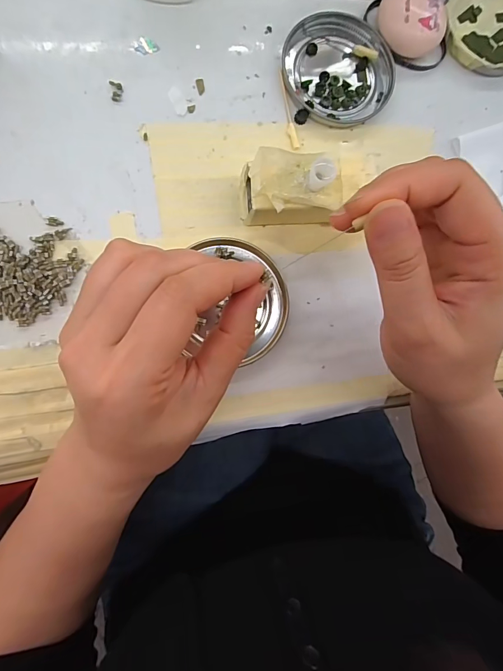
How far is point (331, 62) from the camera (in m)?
0.261
